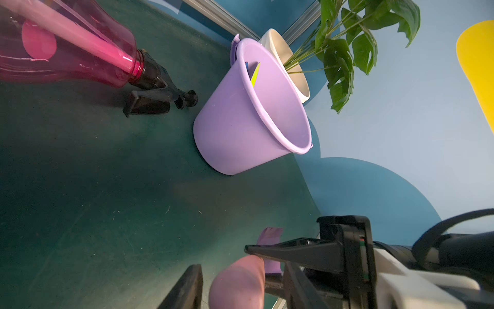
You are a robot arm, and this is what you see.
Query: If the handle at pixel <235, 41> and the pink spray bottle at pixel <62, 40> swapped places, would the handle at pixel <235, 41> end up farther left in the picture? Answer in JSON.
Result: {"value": "yes"}
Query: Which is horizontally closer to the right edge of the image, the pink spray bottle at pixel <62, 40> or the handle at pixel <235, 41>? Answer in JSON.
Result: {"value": "the handle"}
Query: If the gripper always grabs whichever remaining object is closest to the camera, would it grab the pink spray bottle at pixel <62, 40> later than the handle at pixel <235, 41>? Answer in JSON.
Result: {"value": "no"}
